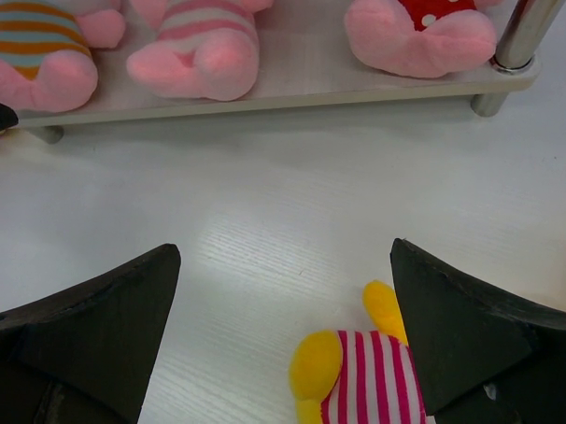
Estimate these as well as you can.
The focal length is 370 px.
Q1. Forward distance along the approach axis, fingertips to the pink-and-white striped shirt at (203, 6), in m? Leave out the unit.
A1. 0.189

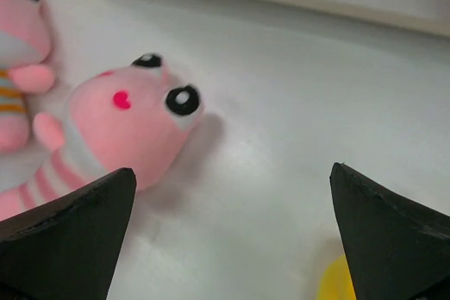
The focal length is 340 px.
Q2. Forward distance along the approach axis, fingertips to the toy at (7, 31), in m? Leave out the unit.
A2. 0.185

